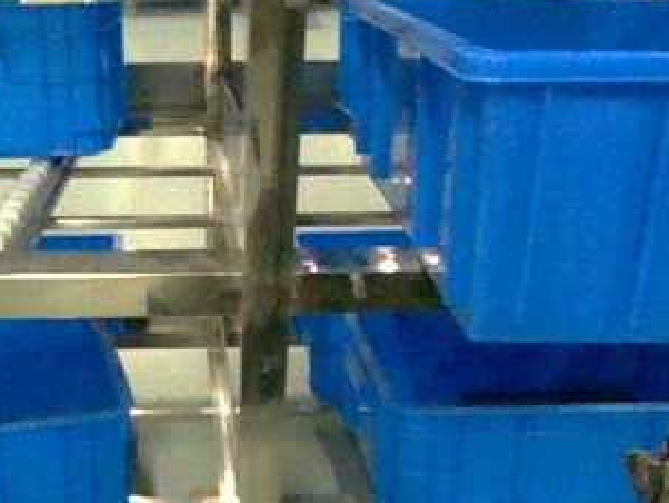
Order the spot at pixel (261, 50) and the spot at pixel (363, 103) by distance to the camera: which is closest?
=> spot at pixel (261, 50)
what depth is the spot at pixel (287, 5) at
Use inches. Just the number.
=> 22.8
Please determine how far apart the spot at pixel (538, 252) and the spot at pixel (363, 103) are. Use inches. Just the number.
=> 15.5
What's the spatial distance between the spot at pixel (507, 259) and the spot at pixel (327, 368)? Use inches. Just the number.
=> 29.2
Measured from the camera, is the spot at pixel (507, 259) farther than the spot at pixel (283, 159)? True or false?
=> false
